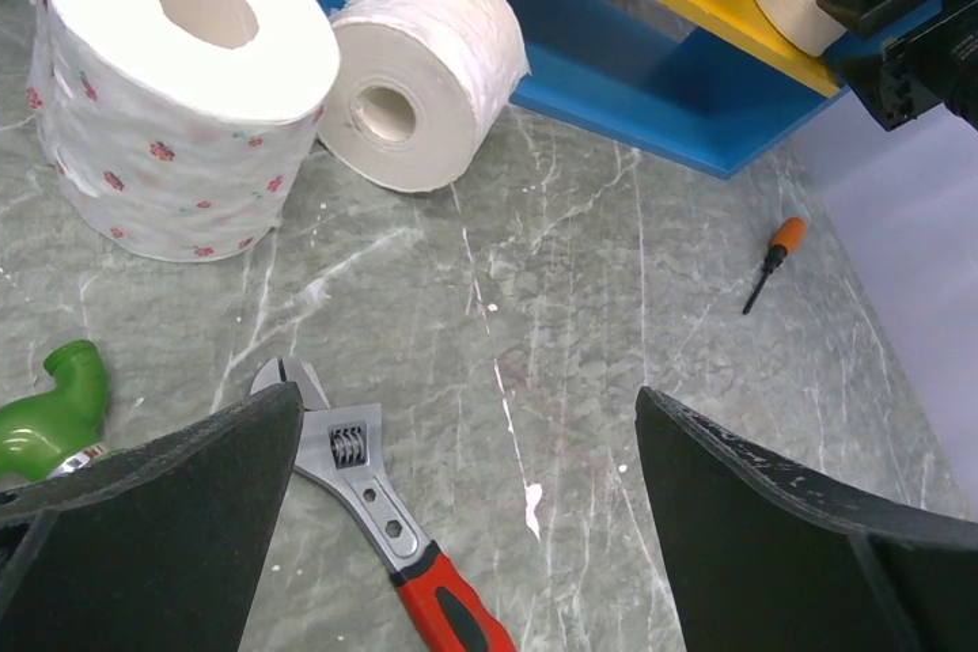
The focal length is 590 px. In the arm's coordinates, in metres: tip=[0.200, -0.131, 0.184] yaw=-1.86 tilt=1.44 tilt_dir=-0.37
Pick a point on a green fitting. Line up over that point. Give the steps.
Green fitting: at (25, 428)
Going straight down, the gripper lands at: (279, 523)
Error right in the picture ≈ -0.106 m
Error up in the picture ≈ 0.017 m
Picture right, in the arm's axes = (cos(yaw), sin(yaw)) = (cos(-1.86), sin(-1.86)) = (-0.285, -0.958)
Picture up, in the arm's axes = (-sin(yaw), cos(yaw)) = (0.958, -0.285)
Move = error right × picture right + error up × picture up = -0.106 × (-0.285, -0.958) + 0.017 × (0.958, -0.285) = (0.046, 0.097) m
New position = tip + move = (0.200, -0.131) + (0.046, 0.097) = (0.246, -0.034) m
Distance to move = √(0.046² + 0.097²) = 0.107 m
Lined up before the move (within 0.02 m)? 0.107 ≥ 0.02, so no
